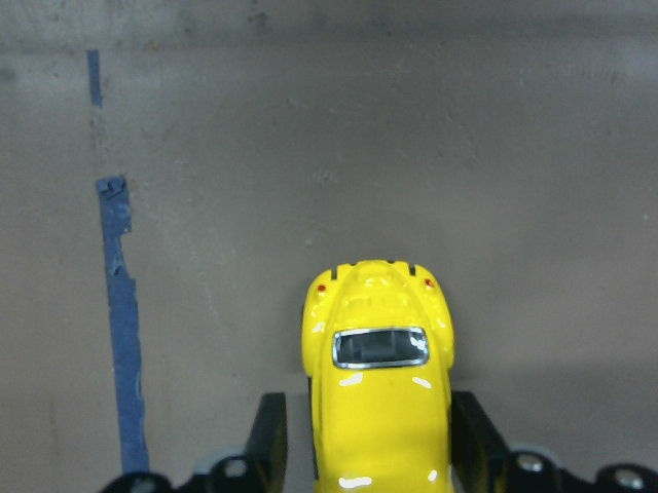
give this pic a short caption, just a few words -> yellow toy car between gripper fingers
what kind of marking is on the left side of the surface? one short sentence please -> there are ragged strips of blue tape running roughly up and down.
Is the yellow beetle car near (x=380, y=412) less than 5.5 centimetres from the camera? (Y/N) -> N
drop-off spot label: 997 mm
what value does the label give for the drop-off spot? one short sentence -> the drop-off spot is labelled 997 mm.
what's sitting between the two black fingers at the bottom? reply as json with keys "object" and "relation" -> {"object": "yellow toy car", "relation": "between the black gripper fingers"}
